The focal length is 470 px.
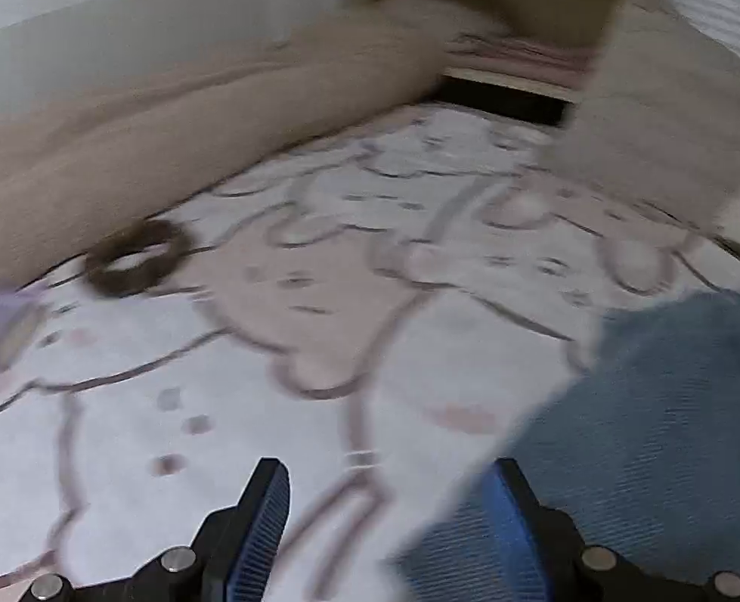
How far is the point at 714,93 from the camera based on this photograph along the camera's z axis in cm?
51.3

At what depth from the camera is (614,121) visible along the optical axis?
2.104 ft

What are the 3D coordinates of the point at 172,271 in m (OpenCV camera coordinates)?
(-0.210, -0.035, 0.467)

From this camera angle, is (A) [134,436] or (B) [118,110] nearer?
(A) [134,436]

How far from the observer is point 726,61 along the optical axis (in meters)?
0.491

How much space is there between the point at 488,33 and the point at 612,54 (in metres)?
0.385

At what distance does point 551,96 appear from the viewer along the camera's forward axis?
0.765 m

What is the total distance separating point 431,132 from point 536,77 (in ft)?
1.183

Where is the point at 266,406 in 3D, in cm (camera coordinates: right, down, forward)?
(-7.5, 7.5, 32.5)

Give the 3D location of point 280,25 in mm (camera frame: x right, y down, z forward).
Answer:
(-215, -673, 973)

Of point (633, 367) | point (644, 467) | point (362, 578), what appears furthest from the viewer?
point (362, 578)

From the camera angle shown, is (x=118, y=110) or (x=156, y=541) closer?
(x=156, y=541)

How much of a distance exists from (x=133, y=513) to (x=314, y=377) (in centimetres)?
16.7

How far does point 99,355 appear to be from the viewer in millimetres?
380

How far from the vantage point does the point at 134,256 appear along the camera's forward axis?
1.641 ft

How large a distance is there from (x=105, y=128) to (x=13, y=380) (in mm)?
398

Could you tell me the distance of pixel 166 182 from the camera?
619 millimetres

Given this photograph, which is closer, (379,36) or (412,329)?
(412,329)

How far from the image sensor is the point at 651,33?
0.576m

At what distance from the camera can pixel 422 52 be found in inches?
34.51

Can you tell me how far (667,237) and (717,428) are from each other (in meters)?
0.397

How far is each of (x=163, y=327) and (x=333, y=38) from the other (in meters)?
0.681

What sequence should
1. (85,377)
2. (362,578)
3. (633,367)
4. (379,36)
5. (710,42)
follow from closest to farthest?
(633,367)
(362,578)
(85,377)
(710,42)
(379,36)
